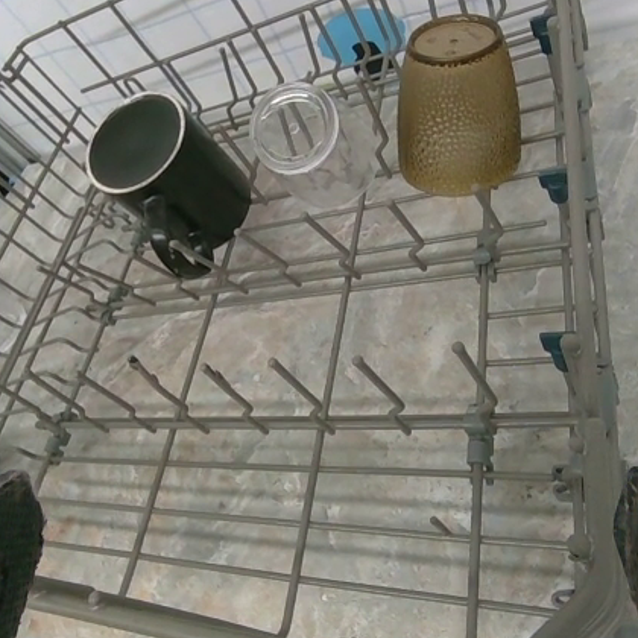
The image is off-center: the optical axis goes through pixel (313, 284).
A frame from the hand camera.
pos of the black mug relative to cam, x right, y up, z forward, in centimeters (-10.5, 8.3, 38.8)
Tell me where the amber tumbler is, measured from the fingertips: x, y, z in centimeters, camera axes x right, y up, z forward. (7.5, 11.6, 22.4)
